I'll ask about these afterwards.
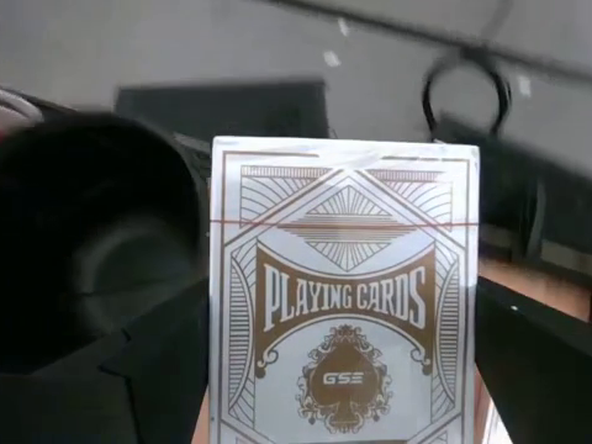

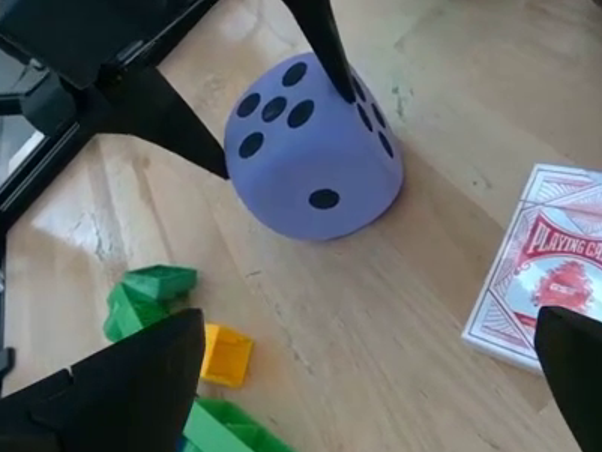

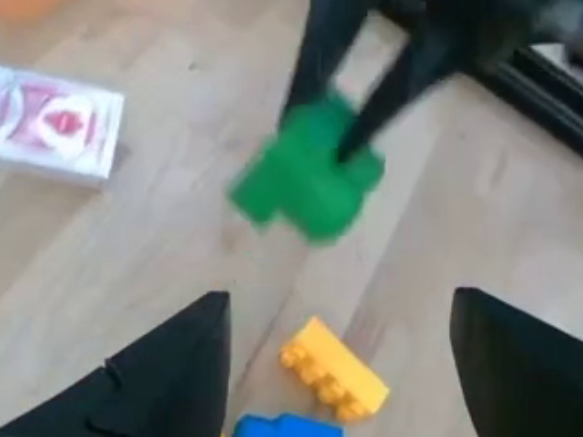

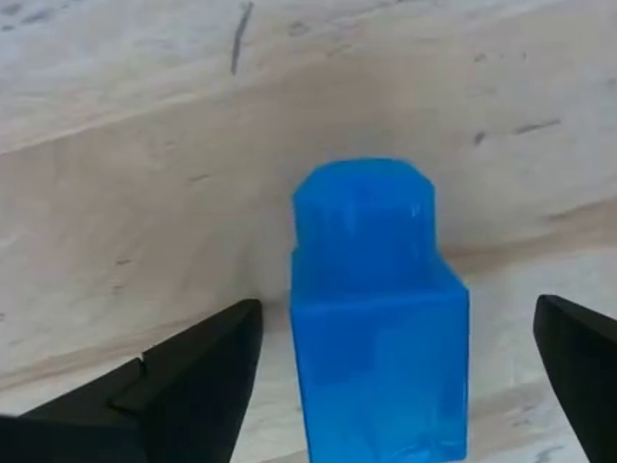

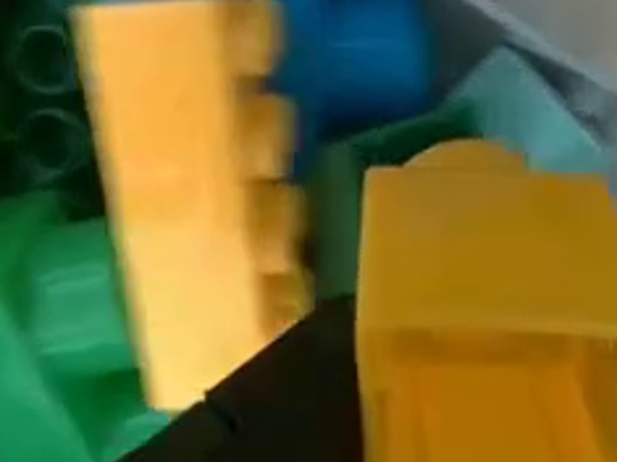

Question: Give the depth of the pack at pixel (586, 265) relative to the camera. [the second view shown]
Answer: 19.1 cm.

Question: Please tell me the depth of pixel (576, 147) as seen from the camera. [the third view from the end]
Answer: 57.9 cm.

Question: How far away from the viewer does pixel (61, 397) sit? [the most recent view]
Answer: 15.1 cm.

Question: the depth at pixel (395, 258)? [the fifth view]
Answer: 8.8 cm.

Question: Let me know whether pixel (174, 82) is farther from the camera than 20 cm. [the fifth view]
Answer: No.

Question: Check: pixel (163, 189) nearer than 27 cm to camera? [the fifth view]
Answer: Yes.

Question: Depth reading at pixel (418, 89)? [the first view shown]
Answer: 130.5 cm.

